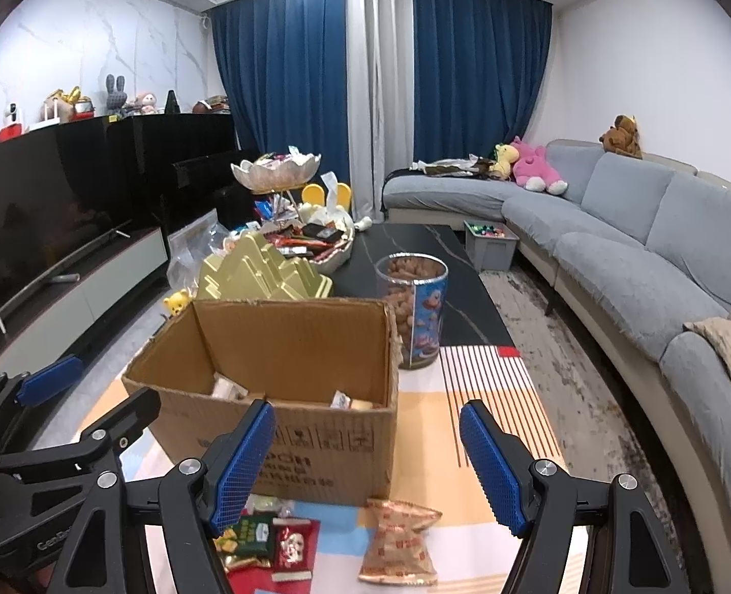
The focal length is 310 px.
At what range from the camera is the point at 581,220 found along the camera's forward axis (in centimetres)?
124.4

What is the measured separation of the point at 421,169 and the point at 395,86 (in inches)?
34.54

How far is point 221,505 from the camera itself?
64 mm

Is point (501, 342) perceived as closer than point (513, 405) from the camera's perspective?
No

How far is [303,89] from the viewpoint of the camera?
2.147 metres

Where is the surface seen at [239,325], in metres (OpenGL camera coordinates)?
(-0.142, -0.031, -0.333)

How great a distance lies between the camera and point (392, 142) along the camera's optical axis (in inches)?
95.02

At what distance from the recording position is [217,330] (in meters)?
0.339

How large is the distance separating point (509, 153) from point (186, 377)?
2.608 metres

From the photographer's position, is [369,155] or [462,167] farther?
[369,155]

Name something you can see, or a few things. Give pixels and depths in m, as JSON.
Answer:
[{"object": "orange-brown packet", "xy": [402, 542], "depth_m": 0.194}, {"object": "box", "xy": [282, 375], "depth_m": 0.361}, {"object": "red packet", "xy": [291, 548], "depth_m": 0.201}]

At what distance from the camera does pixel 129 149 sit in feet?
4.244

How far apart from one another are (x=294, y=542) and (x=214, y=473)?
0.210 m

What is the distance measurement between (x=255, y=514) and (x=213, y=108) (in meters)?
2.866

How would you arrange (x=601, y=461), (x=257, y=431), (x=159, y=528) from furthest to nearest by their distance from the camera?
1. (x=601, y=461)
2. (x=159, y=528)
3. (x=257, y=431)

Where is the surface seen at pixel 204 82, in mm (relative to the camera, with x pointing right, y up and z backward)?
(-1517, 2068, -2174)

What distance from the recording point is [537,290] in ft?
4.807

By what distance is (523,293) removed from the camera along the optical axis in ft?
4.726
